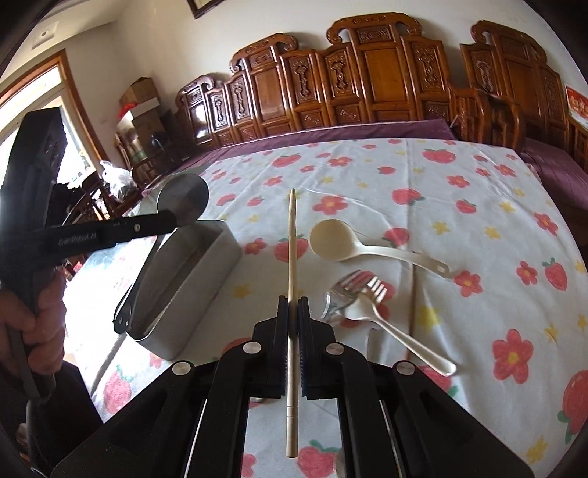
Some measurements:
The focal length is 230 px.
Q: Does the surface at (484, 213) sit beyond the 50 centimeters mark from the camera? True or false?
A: false
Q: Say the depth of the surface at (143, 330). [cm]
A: ~27.6 centimeters
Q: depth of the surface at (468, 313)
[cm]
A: ~16.5 centimeters
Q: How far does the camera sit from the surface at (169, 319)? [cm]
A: ~22.0 centimeters
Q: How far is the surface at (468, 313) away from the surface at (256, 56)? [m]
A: ~1.586 meters
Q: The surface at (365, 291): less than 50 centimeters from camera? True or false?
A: true
